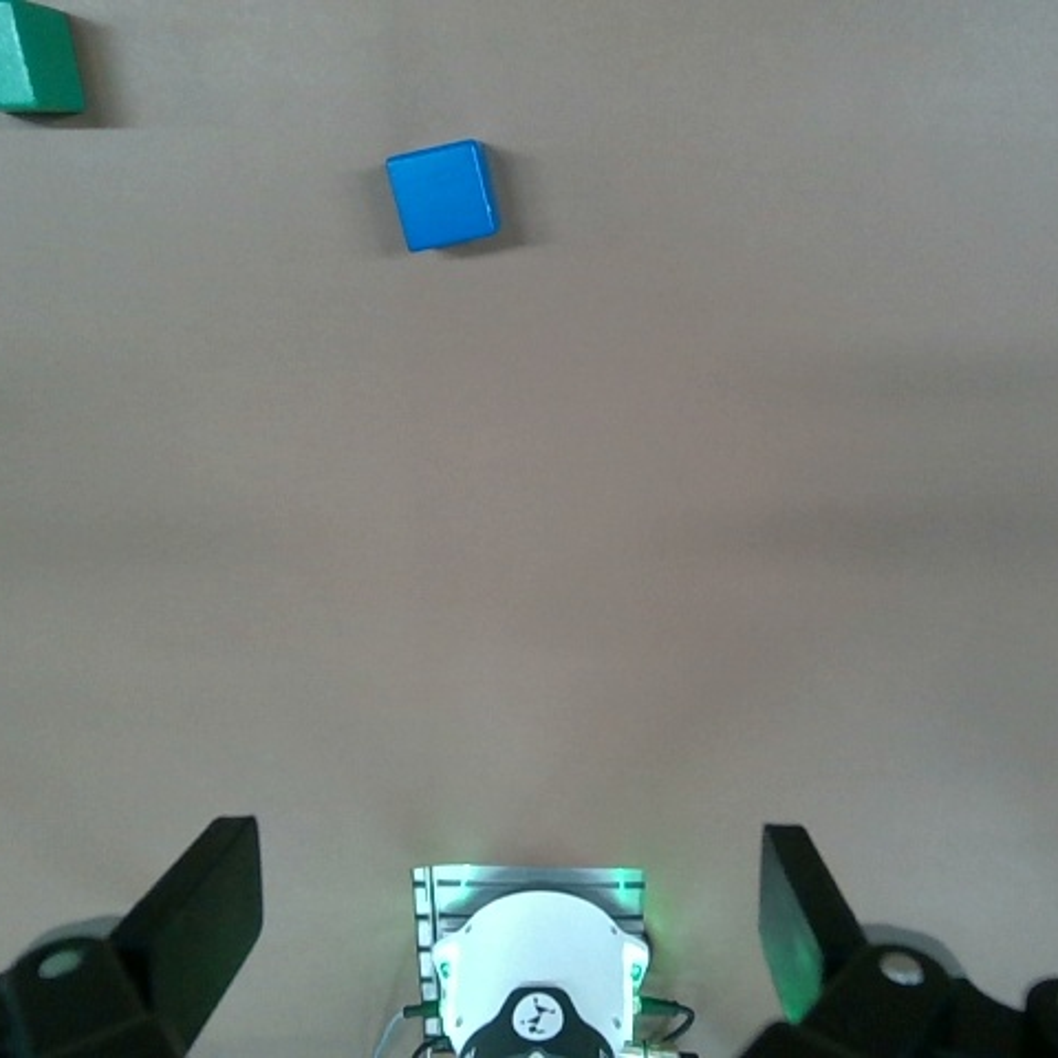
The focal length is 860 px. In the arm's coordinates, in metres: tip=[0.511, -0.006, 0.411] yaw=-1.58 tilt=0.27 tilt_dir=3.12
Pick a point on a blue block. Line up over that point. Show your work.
Blue block: pixel (441, 186)
Where the gripper would land: (553, 380)
Gap right in the image ≈ -0.057 m
Gap up in the image ≈ 0.117 m
Image right, in the arm's axes = (cos(yaw), sin(yaw)) = (cos(-1.58), sin(-1.58)) = (-0.009, -1.000)
Image up, in the arm's axes = (-sin(yaw), cos(yaw)) = (1.000, -0.009)
Move = gap right · image right + gap up · image up = -0.057 · (-0.009, -1.000) + 0.117 · (1.000, -0.009) = (0.118, 0.056) m
Goal = tip + move = (0.511, -0.006) + (0.118, 0.056) = (0.629, 0.050) m
Length of the move = √(0.118² + 0.056²) = 0.131 m
Lined up to begin with (within 0.02 m)? 0.131 ≥ 0.02, so no
